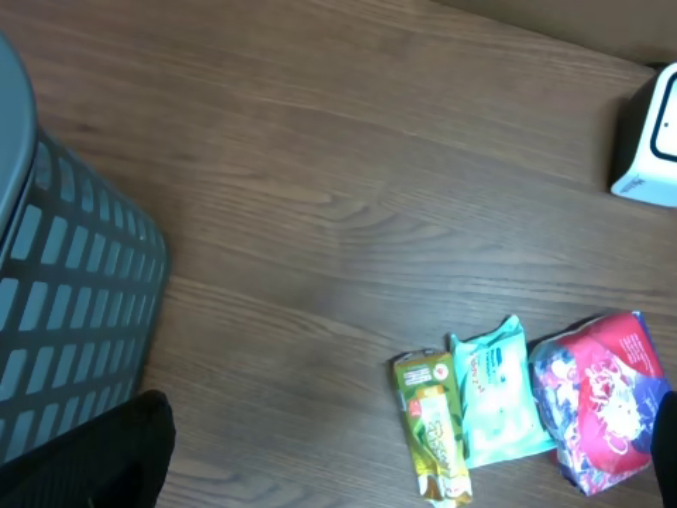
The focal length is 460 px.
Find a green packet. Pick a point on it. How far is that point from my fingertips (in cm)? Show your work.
Where the fingertips would meet: at (401, 418), depth ~ 9.5 cm
Green packet: at (423, 367), depth ~ 42.2 cm
Ahead = object depth - fingertip depth = 42.2 - 9.5 = 32.7 cm
Right of the fingertips ~ 1.8 cm
Down from the fingertips ~ 6.9 cm
Distance = sqrt(ahead**2 + right**2 + down**2) = sqrt(32.7**2 + 1.8**2 + 6.9**2) = 33.5 cm
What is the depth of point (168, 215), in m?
0.465
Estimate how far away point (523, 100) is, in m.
0.514
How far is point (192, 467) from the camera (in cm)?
43.0
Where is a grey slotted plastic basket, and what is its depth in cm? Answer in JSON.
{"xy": [59, 267], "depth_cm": 25.3}
